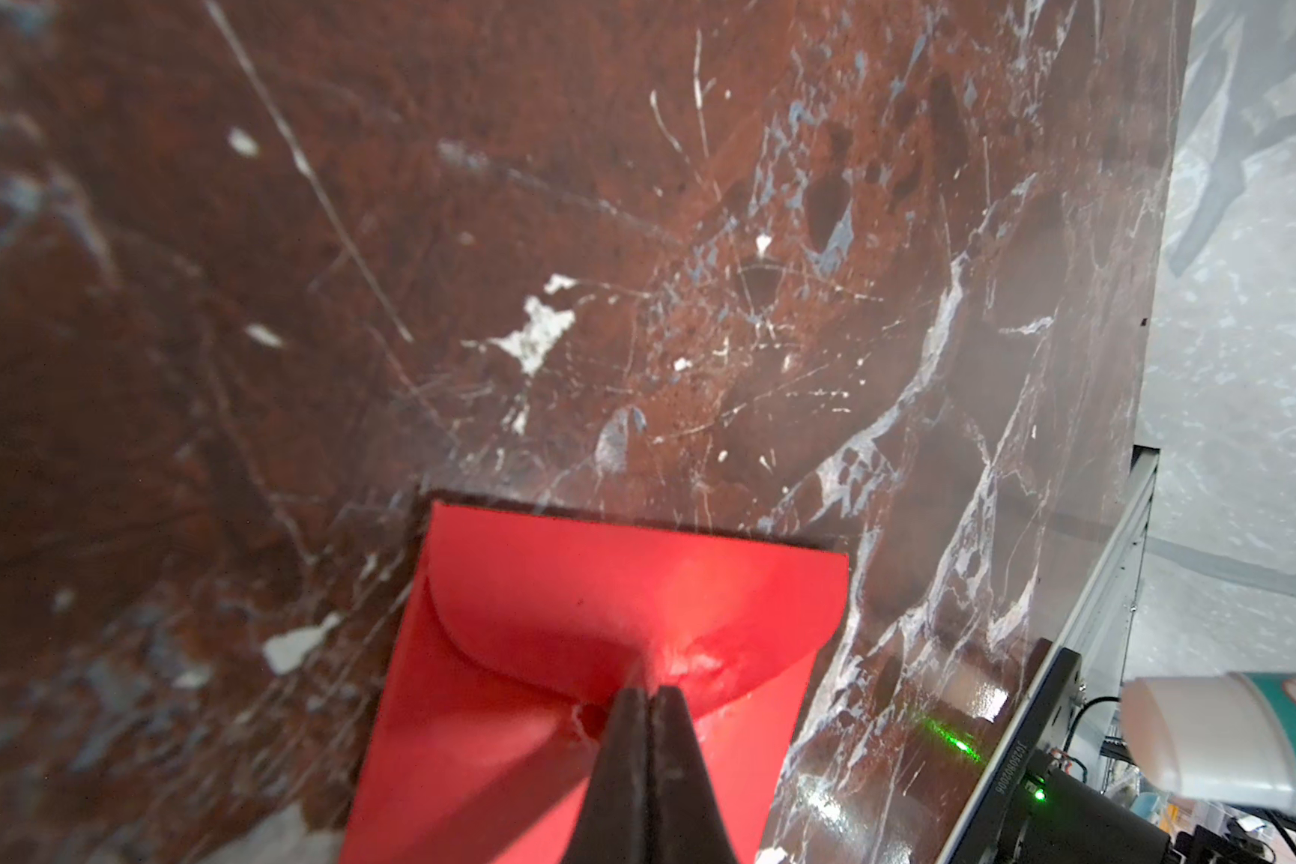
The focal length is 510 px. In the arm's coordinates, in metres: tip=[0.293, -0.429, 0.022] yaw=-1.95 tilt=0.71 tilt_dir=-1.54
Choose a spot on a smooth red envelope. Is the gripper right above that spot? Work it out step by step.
Smooth red envelope: at (596, 587)
Spot straight below the gripper: (627, 689)
Error right in the picture ≈ -0.009 m
Error up in the picture ≈ 0.025 m
Picture right, in the arm's axes = (cos(yaw), sin(yaw)) = (cos(-1.95), sin(-1.95)) = (-0.370, -0.929)
Picture up, in the arm's axes = (-sin(yaw), cos(yaw)) = (0.929, -0.370)
Move = error right * picture right + error up * picture up = -0.009 * (-0.370, -0.929) + 0.025 * (0.929, -0.370) = (0.027, -0.001) m
Target = tip + move = (0.293, -0.429) + (0.027, -0.001) = (0.320, -0.430) m
Length of the move = sqrt(0.027^2 + (-0.001)^2) = 0.027 m
Lined up (within 0.02 m)? 0.027 >= 0.02, so no
